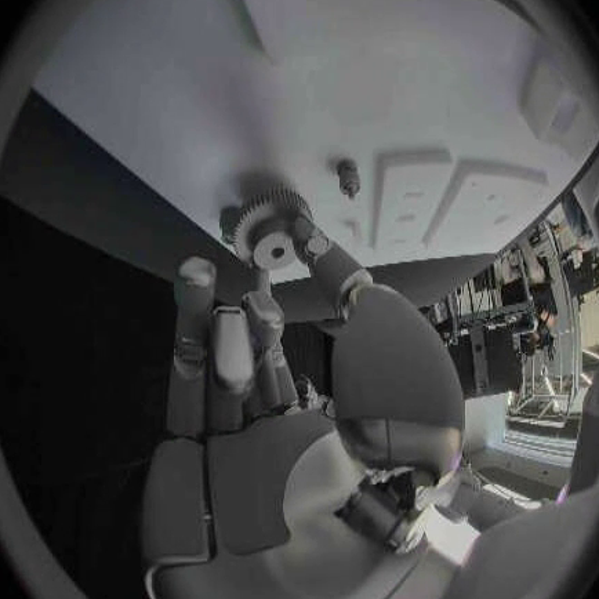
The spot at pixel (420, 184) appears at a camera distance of 11 cm.
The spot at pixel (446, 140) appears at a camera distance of 8 cm.
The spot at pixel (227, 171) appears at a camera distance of 11 cm.
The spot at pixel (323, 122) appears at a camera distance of 8 cm.
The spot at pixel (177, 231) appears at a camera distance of 17 cm.
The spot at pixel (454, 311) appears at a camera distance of 79 cm.
